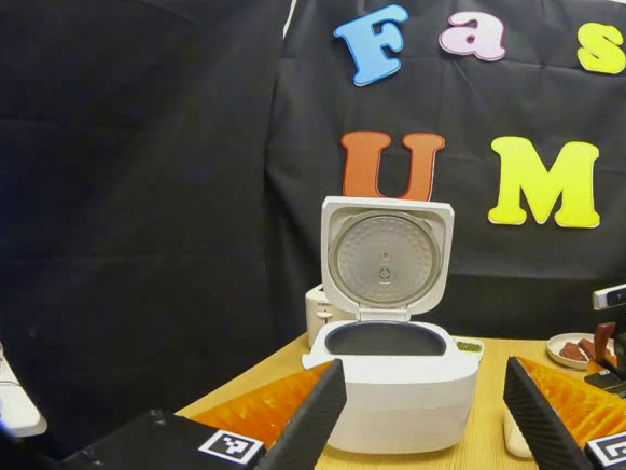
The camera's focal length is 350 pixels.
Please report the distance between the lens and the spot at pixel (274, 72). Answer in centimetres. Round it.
I'd say 102 cm.

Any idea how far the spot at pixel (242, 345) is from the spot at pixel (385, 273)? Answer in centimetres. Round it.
~64 cm

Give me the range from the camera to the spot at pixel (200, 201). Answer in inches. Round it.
Close to 36 in.

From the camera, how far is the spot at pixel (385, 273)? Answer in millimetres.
That's 581 mm.

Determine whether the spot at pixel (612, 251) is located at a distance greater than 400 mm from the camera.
yes

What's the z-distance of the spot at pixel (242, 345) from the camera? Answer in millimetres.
Maybe 1017 mm.

